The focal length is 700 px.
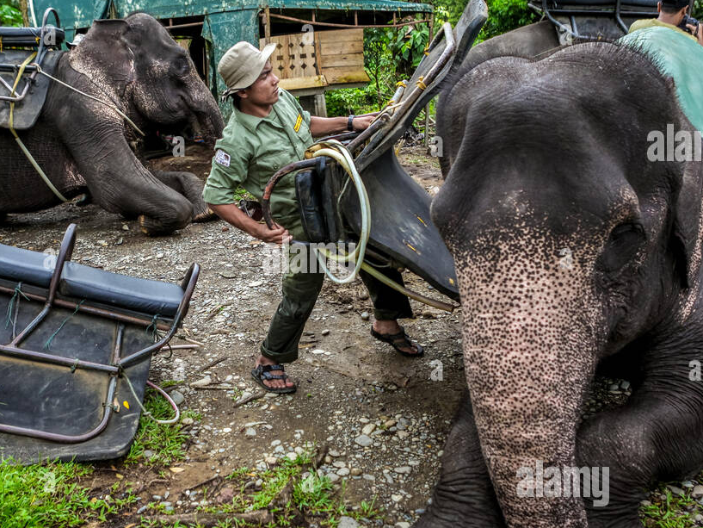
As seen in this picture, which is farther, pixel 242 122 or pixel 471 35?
pixel 242 122

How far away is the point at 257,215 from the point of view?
13.7 feet

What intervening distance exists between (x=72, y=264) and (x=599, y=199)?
2.74 meters

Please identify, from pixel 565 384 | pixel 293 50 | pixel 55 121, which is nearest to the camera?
pixel 565 384

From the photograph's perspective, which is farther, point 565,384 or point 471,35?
point 471,35

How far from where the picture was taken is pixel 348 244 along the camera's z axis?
3095 mm

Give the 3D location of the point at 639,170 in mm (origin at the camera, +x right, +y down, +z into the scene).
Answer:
(919, -295, 2334)

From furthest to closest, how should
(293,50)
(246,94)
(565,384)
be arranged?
(293,50)
(246,94)
(565,384)

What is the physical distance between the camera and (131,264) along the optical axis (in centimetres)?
617

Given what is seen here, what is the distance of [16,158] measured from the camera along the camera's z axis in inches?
265

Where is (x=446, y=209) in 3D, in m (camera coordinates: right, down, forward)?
(0.29, -0.16, 2.20)

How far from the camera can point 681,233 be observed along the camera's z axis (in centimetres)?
254

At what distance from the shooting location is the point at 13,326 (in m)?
3.37

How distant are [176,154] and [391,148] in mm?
6255

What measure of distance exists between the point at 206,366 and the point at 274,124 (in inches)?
59.1

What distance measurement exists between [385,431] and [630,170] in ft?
5.66

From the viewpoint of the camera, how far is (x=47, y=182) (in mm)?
6740

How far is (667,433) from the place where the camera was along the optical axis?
2.63 m

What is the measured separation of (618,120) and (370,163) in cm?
107

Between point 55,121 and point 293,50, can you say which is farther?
point 293,50

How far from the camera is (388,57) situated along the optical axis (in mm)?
14529

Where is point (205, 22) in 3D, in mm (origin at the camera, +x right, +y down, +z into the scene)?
(-2183, -3571, 10543)

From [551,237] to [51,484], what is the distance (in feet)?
7.36
